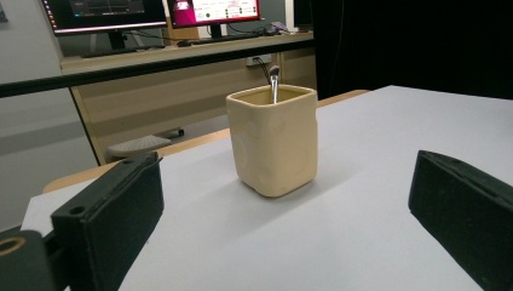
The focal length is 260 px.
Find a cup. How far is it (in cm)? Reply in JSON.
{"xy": [274, 142], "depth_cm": 26.4}
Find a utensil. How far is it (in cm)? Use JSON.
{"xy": [274, 78], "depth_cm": 32.8}
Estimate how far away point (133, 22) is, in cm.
155.7
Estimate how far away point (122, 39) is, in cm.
165.5
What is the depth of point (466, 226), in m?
0.070
